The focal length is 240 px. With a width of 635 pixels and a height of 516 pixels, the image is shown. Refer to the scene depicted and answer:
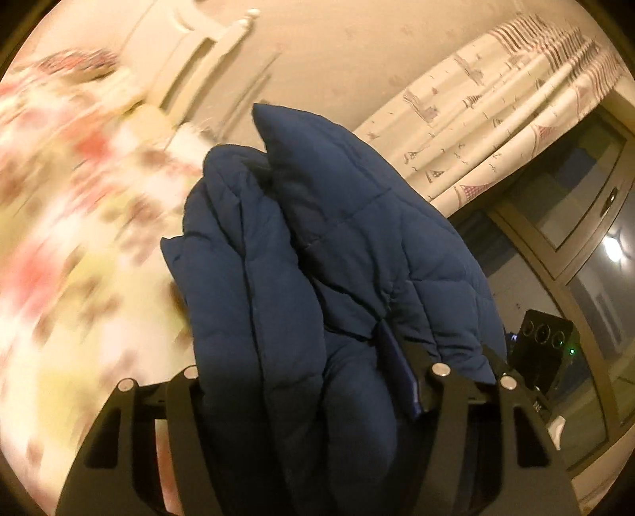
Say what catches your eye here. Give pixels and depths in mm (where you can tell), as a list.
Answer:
- curtain (496, 111): 579 mm
- floral bedsheet (79, 199)
- dark blue quilted jacket (357, 238): 98 mm

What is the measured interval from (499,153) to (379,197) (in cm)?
73.2

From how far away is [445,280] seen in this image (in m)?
0.099

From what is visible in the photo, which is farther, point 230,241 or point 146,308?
point 146,308

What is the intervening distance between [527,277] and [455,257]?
1.356m

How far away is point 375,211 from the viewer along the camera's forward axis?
0.098 meters

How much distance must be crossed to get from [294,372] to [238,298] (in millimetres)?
37

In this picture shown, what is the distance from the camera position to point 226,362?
0.079 m

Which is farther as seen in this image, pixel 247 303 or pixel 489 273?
pixel 489 273

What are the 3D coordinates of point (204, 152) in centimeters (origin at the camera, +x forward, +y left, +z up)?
(75.3, 40.2, 39.3)

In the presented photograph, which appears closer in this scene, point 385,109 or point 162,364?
point 162,364

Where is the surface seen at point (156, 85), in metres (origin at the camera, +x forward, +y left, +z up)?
(0.625, 0.636, 0.699)

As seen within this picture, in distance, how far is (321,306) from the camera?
10.5 cm

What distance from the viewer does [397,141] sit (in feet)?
2.902

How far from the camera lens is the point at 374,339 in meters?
0.105

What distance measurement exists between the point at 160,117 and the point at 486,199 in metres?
1.382

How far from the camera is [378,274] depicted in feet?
0.321

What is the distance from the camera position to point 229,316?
9.0cm
